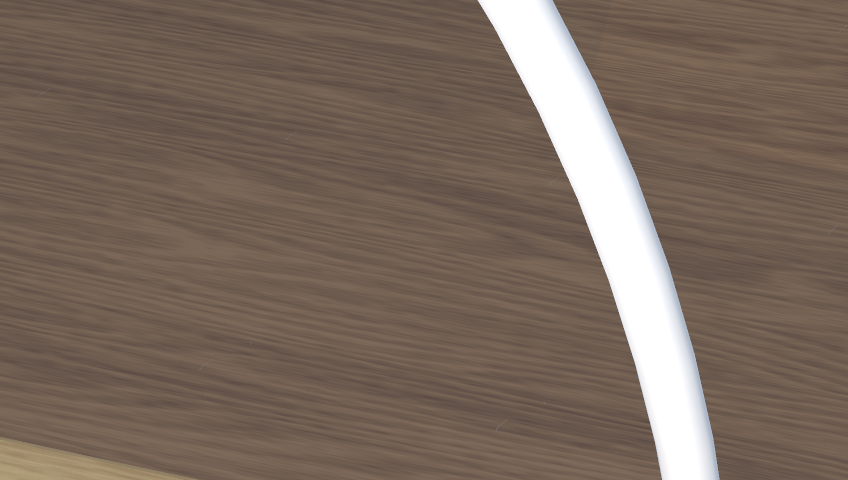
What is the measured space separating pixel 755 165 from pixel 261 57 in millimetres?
703

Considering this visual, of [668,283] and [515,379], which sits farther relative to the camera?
[515,379]

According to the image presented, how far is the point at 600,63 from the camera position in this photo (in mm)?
1732

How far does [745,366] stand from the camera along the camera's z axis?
4.782 ft

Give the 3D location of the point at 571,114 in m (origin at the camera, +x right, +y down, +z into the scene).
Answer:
(0.022, -0.019, 0.180)

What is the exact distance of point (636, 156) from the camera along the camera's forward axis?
1638 millimetres

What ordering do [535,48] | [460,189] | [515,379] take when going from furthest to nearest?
[460,189] → [515,379] → [535,48]

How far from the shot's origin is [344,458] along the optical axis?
1397 millimetres

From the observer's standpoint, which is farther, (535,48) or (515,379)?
(515,379)

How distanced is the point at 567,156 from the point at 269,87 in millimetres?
1563

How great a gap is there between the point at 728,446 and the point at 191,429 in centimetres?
62.0

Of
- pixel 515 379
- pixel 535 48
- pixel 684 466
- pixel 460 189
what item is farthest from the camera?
pixel 460 189

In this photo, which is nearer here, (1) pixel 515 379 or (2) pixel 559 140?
(2) pixel 559 140

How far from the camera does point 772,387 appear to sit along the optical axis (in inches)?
56.75

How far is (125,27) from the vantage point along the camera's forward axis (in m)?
1.783

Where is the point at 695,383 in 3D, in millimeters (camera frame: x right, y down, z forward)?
(44, 23, 197)

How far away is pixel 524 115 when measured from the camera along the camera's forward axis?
1680 mm

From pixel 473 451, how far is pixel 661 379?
1.225 metres

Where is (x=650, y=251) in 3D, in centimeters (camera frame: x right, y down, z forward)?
(3.5, 0.2, 18.6)

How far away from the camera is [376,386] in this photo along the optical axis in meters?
1.448

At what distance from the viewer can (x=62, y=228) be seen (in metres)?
1.583
